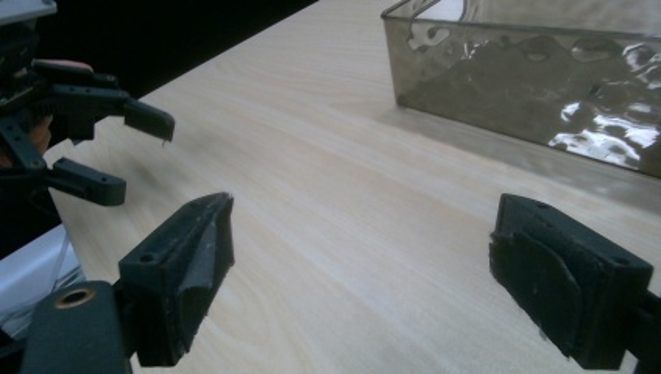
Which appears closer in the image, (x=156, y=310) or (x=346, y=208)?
(x=156, y=310)

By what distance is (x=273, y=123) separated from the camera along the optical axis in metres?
0.330

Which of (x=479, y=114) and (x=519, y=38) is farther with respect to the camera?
(x=479, y=114)

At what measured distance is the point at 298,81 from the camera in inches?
15.18

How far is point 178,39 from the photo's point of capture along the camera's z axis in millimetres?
891

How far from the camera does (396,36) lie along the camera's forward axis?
0.815ft

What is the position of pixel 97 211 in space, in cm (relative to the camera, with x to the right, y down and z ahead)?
(-20.5, 2.2, 29.7)

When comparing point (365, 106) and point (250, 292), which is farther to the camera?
point (365, 106)

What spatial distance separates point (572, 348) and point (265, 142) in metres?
0.275

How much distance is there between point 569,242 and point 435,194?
14.7cm

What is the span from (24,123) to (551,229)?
0.982ft

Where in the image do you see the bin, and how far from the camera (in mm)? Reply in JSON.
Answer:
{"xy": [516, 94], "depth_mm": 209}

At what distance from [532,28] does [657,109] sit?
0.071 m

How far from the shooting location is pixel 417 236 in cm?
19.7

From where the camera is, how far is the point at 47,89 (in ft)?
0.807

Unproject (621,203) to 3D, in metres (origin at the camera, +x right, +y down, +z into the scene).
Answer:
(0.156, 0.009, 0.180)

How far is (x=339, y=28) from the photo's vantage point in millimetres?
479

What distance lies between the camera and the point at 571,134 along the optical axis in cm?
20.0
